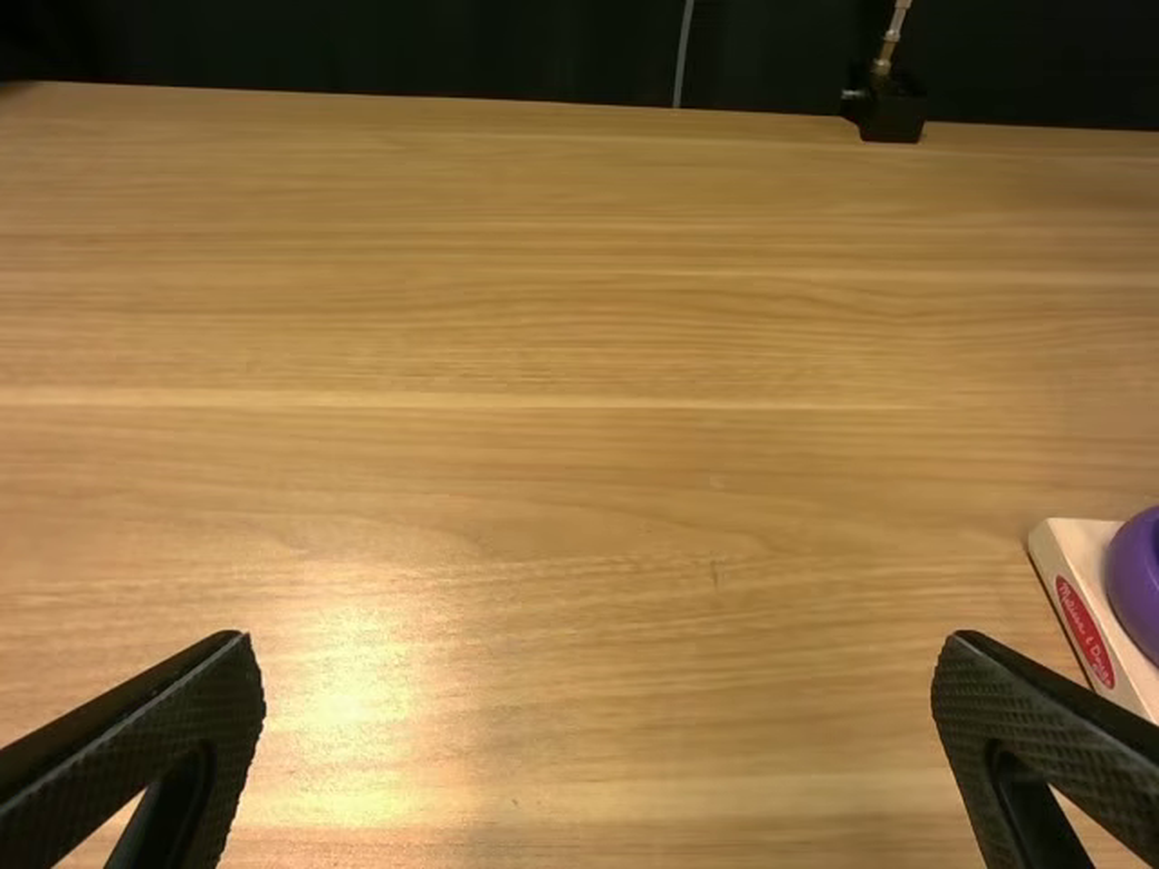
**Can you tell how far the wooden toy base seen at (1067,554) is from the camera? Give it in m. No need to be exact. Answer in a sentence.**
Relative to the camera, the wooden toy base seen at (1067,554) sits at a depth of 0.24 m.

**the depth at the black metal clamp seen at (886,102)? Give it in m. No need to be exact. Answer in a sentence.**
The black metal clamp seen at (886,102) is at a depth of 0.53 m.

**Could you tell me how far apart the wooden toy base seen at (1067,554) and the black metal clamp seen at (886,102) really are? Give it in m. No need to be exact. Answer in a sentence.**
The distance from the wooden toy base seen at (1067,554) to the black metal clamp seen at (886,102) is 0.41 m.

